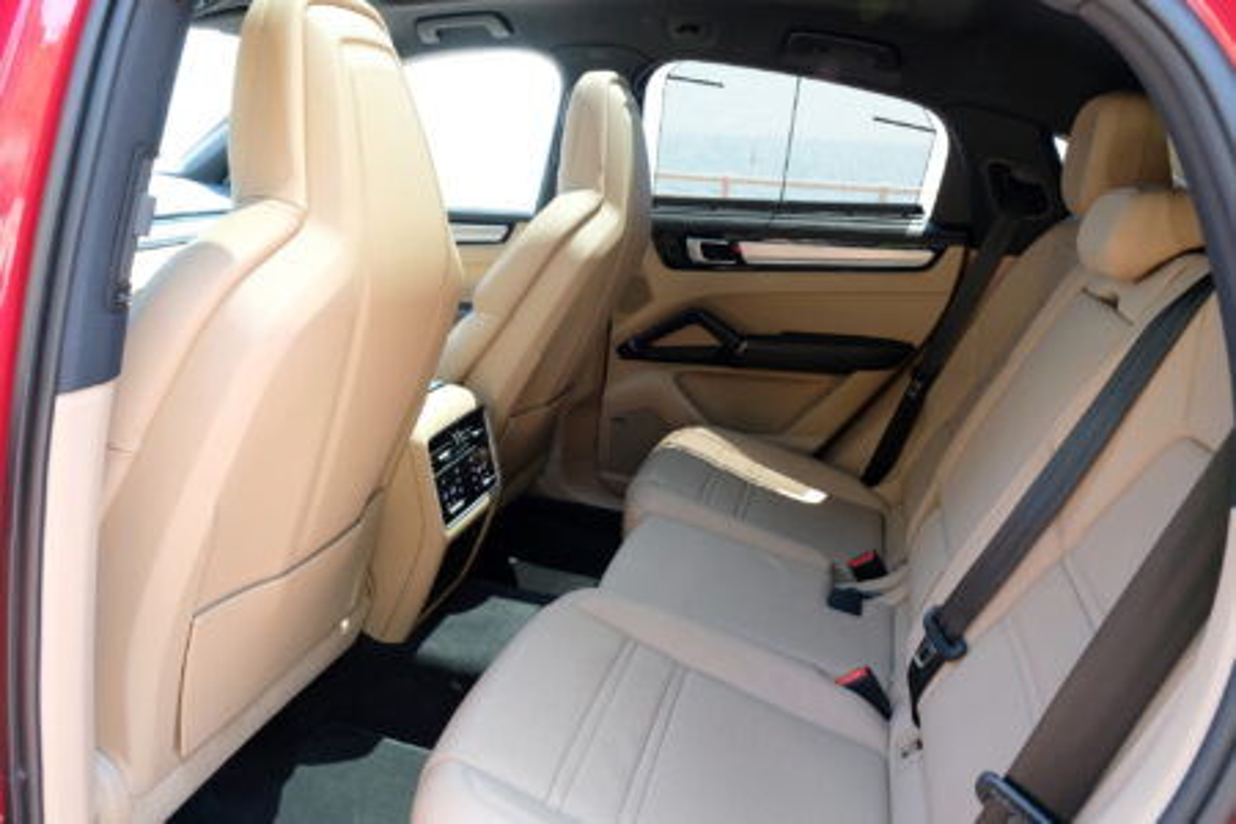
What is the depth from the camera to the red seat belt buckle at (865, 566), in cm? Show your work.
Opposite edges: (848, 573), (884, 560)
Physical span across the view ≈ 6.8 cm
Apparent span = √((884 - 848)² + (573 - 560)²) = 38 px
Focal length ≈ 820 px
Distance = focal length · physical span / apparent span = 820 · 6.8 / 38 = 146.7 cm
